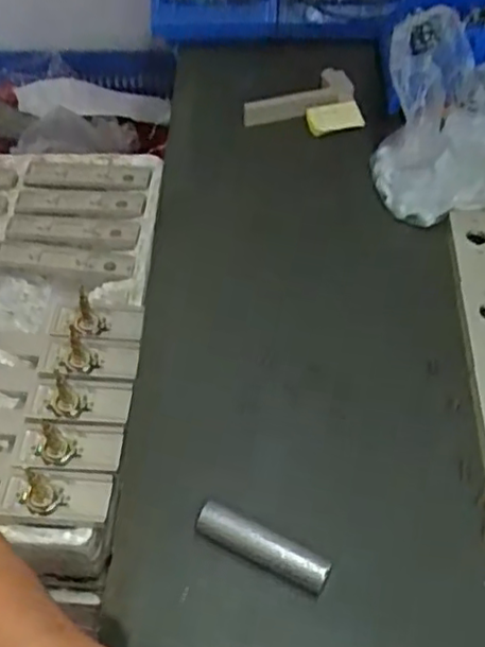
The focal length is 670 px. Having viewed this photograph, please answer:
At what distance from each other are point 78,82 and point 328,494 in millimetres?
1056

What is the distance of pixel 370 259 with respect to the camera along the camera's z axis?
72.0cm

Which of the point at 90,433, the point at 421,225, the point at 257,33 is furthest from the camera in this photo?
the point at 257,33

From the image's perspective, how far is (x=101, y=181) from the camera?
2.666ft

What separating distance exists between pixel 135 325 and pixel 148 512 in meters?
0.209

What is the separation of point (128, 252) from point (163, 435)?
0.770 feet

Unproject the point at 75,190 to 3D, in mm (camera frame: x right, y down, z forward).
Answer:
(-200, -156, 807)

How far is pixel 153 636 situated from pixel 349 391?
9.98 inches

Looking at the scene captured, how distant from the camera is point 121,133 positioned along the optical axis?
1.228 m

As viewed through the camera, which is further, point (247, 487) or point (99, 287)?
point (99, 287)

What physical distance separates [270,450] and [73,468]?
0.548 ft

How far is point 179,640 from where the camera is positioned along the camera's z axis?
16.52 inches

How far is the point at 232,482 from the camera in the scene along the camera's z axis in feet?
1.736

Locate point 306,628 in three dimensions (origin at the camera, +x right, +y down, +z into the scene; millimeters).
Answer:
(41, 200, 428)

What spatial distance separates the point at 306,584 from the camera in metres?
0.434

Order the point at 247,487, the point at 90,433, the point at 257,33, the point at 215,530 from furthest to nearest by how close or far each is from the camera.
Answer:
the point at 257,33 → the point at 90,433 → the point at 247,487 → the point at 215,530

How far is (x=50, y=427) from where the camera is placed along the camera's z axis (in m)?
0.576

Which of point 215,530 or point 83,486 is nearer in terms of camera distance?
point 215,530

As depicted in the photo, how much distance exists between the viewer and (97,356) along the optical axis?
633 millimetres

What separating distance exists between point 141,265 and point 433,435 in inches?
13.78

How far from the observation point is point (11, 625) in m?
0.343

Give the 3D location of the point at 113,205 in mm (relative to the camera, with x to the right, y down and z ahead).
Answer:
(-151, -134, 782)
